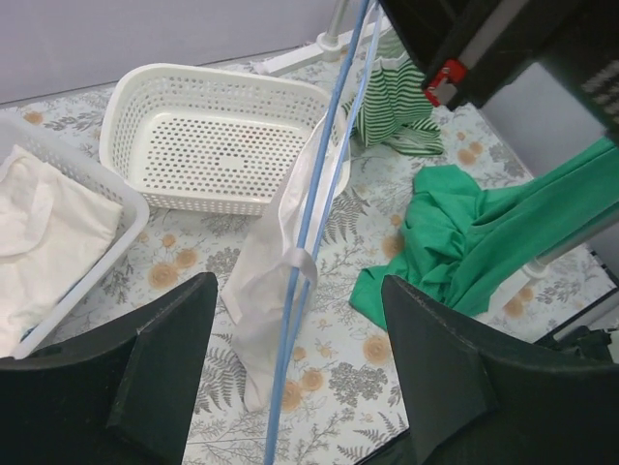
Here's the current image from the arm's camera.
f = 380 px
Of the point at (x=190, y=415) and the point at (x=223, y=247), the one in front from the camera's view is the point at (x=190, y=415).
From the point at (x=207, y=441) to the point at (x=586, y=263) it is 28 inches.
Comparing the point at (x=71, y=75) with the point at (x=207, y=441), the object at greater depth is the point at (x=71, y=75).
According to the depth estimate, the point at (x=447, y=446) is 3 inches from the camera.
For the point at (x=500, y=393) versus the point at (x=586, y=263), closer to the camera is the point at (x=500, y=393).
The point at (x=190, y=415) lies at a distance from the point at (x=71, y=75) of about 28 inches.
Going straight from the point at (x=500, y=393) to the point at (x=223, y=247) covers 21 inches.
